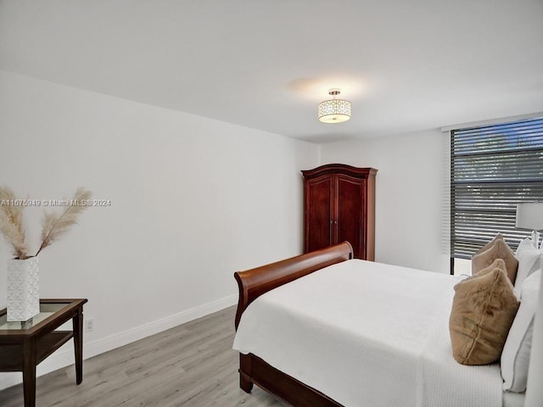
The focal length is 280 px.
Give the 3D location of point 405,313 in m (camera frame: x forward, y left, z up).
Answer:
(1.79, -0.87, -0.71)

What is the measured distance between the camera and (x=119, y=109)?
8.55ft

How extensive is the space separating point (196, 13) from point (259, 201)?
2768mm

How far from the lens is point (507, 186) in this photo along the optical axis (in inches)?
129

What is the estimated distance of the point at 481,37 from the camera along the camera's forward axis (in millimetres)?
1608

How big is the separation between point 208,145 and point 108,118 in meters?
1.09

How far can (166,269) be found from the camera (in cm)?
299

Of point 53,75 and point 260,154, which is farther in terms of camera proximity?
point 260,154

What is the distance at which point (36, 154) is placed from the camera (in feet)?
7.12

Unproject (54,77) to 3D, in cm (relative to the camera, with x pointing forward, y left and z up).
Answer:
(215, 169, 98)

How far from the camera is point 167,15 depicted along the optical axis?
1423 millimetres

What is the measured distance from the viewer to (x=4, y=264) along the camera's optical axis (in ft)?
6.63

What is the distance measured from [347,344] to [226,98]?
226 centimetres

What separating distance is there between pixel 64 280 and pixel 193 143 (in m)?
1.80

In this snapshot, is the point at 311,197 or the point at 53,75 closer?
the point at 53,75

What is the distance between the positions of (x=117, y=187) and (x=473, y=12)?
288 cm

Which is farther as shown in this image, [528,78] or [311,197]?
[311,197]

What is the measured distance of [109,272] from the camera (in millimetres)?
2570

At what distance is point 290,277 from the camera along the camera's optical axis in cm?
244

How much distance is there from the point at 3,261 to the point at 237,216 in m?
2.26

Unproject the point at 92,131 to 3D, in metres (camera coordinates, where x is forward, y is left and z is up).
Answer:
(2.46, 1.59, 0.64)

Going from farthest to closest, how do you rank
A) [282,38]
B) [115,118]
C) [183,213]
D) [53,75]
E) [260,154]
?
[260,154]
[183,213]
[115,118]
[53,75]
[282,38]

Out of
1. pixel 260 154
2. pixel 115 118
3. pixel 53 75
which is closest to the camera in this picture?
pixel 53 75
